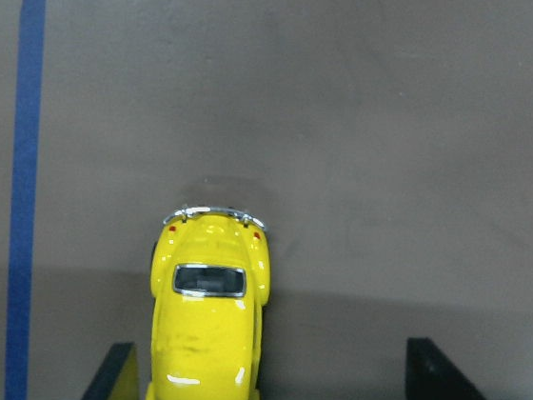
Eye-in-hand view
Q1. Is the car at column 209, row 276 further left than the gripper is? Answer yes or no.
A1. Yes

